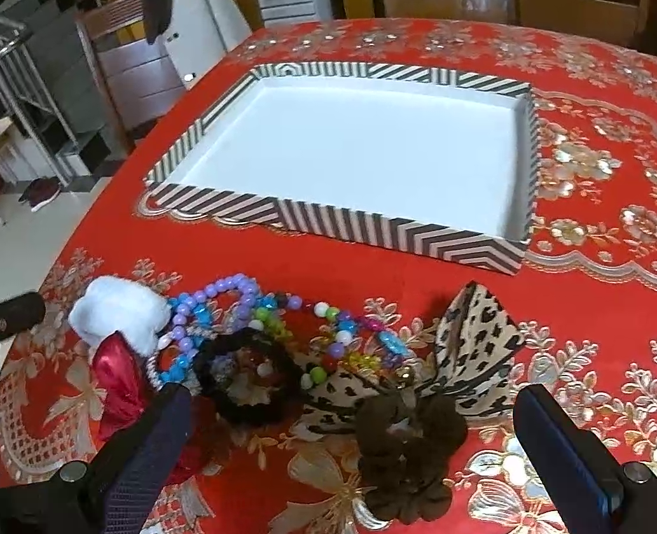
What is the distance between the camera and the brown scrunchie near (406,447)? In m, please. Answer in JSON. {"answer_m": 0.173}
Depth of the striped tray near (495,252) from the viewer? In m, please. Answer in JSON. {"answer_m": 0.234}
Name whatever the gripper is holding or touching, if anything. Nothing
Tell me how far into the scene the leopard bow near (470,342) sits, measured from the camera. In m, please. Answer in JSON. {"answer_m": 0.203}
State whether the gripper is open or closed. The gripper is open, with its two jaws wide apart.
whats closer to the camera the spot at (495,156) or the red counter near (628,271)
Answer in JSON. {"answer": "red counter near (628,271)"}
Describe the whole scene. A table is covered with a red cloth decorated with gold and silver floral patterns, and an empty shallow box with striped sides and a white inside sits on it. In front of the box is a pile of hair accessories and colorful beads, including an animal-print bow and dark scrunchies. Gripper jaws show at the bottom of the view, and a chair and a metal railing are in the background.
